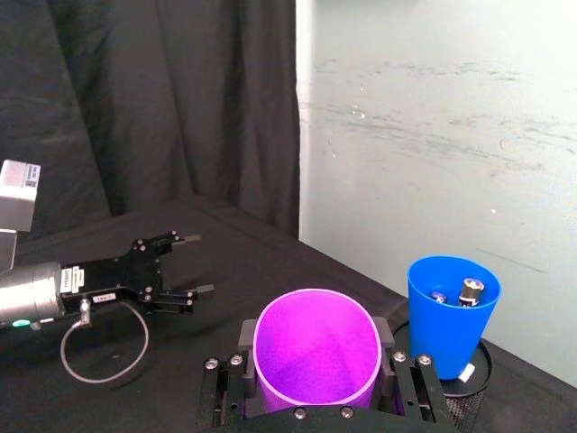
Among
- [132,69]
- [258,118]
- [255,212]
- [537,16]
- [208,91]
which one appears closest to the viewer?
[537,16]

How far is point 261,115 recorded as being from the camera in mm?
903

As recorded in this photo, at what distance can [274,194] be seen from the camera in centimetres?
99.8

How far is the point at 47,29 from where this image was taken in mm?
611

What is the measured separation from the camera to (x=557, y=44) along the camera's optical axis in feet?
1.728

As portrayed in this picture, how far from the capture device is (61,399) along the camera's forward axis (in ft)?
1.245

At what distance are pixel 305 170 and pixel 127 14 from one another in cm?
56.3

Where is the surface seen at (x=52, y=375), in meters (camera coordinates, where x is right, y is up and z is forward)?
(-0.272, -0.183, 0.406)

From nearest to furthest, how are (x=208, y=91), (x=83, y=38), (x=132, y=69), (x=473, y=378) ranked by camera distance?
(x=473, y=378), (x=83, y=38), (x=132, y=69), (x=208, y=91)

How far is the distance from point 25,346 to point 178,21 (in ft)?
2.099

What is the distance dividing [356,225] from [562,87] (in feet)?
1.729

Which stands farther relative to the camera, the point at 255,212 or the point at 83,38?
the point at 255,212

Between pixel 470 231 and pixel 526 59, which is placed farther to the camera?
pixel 470 231

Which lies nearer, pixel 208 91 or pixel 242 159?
pixel 208 91

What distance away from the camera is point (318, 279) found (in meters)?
0.567

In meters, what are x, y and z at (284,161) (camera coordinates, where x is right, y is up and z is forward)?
(-0.009, 0.149, 0.960)

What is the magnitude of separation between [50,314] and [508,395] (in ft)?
1.561

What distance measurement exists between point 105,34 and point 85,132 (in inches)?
7.43

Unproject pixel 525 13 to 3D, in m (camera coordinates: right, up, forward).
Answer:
(0.366, 0.315, 0.543)

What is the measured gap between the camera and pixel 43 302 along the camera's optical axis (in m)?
0.340

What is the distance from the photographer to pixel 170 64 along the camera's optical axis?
2.454 ft

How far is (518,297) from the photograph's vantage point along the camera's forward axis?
0.687 metres

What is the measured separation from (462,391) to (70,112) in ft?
2.481
